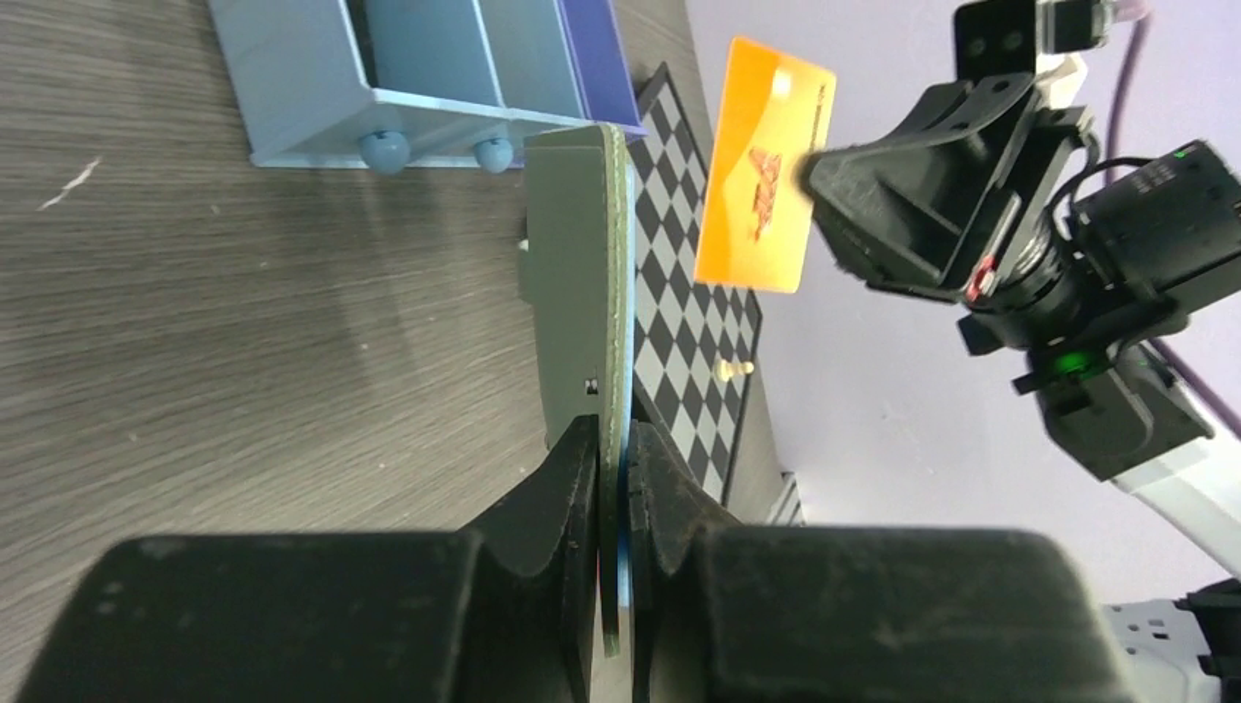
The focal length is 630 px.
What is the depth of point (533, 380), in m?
0.38
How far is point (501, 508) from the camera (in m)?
0.09
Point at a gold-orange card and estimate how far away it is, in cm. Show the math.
Position in the image: (777, 101)
Endpoints: (745, 286), (785, 54)
Size in pixels = √((785 - 745)² + (286 - 54)²) = 235 px
Actual size ≈ 8.5 cm
Distance from the camera = focal length · actual size / size in pixels = 630 · 8.5 / 235 = 22.8 cm
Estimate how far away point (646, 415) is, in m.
0.46
